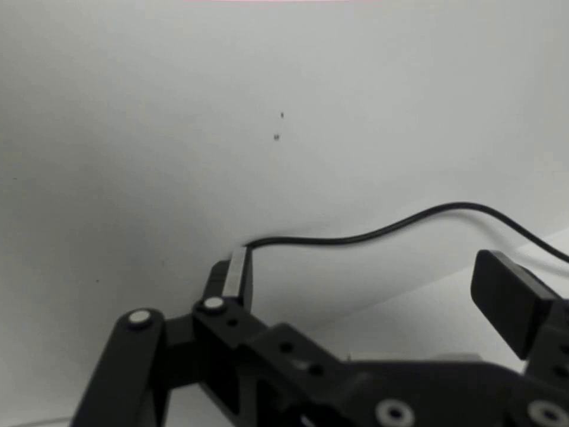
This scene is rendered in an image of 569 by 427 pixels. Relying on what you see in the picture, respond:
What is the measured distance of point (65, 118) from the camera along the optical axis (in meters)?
0.276

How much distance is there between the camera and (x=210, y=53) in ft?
0.890

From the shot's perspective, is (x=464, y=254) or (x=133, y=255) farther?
(x=464, y=254)

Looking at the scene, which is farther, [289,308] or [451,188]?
[289,308]

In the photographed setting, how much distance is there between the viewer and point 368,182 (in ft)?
1.204

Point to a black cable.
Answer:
[346, 239]

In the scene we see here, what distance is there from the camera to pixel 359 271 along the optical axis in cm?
43.7

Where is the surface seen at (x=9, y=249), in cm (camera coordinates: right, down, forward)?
(-22.2, 2.9, 32.6)

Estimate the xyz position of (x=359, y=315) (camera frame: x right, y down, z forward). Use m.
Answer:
(0.088, 0.119, 0.476)

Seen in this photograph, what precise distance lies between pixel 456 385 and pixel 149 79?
0.261 metres

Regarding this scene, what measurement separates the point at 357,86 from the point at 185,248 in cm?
20.0

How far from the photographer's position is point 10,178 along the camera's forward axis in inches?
11.49

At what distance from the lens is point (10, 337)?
0.383 metres

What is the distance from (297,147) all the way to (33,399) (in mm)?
401

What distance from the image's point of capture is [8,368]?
0.407 meters

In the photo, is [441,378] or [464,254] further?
[464,254]

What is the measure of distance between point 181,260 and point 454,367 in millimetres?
315

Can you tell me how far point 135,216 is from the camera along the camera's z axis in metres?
0.334
